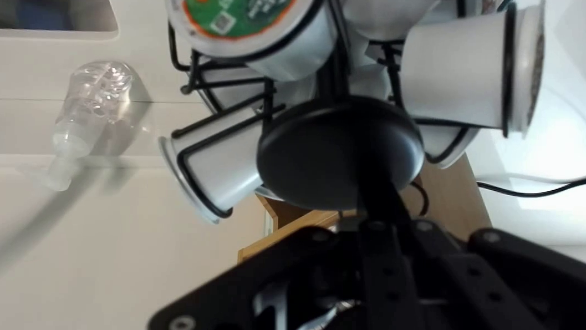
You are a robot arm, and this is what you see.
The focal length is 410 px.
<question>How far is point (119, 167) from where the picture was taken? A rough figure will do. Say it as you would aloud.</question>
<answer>fifty-five centimetres</answer>
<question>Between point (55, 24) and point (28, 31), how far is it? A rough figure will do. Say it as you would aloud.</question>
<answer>seventeen centimetres</answer>
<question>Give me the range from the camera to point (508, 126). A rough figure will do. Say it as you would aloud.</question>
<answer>fifteen centimetres</answer>
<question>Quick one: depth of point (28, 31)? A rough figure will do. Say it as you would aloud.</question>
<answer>fifty-two centimetres</answer>
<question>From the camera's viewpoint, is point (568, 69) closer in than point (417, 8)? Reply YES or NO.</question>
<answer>NO</answer>
